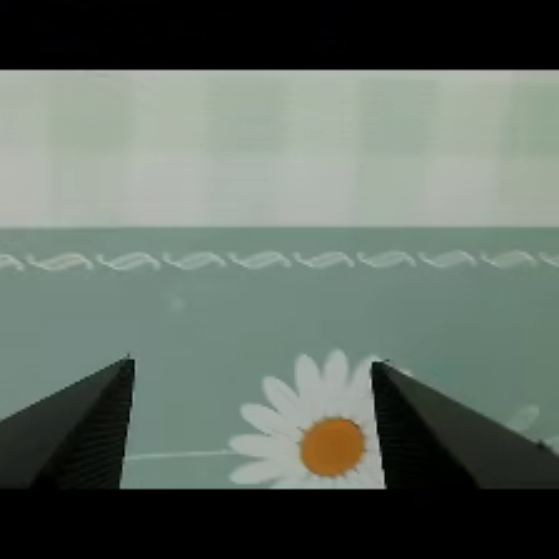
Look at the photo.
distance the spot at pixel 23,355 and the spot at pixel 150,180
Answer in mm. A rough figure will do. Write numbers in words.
one hundred sixteen millimetres
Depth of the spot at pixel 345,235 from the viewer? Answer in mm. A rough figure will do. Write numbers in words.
three hundred twenty-five millimetres
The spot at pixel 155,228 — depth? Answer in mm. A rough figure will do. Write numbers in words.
three hundred fifteen millimetres
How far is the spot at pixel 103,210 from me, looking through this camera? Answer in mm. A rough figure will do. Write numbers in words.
three hundred eleven millimetres
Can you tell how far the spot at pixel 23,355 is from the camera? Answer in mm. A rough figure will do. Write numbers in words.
three hundred twenty-one millimetres
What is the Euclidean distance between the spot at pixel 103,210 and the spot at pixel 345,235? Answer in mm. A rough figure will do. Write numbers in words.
one hundred twenty-nine millimetres
